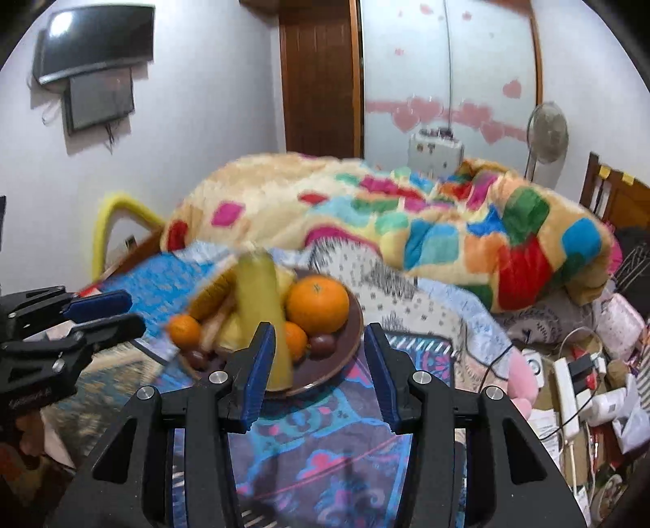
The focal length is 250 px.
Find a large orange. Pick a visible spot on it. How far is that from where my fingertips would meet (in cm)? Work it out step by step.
Where the fingertips would meet: pixel (319, 338), depth ≈ 12.9 cm
Large orange: pixel (317, 301), depth ≈ 23.0 cm
Forward = object depth - fingertip depth = 23.0 - 12.9 = 10.1 cm
Right of the fingertips ≈ -0.1 cm
Down from the fingertips ≈ -0.7 cm
Total distance = √(forward² + right² + down²) = √(10.1² + (-0.1)² + (-0.7)²) = 10.1 cm
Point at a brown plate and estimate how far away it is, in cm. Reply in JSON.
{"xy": [312, 373], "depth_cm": 20.1}
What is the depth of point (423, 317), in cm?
26.0
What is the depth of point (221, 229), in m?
0.598
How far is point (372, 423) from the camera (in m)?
0.172
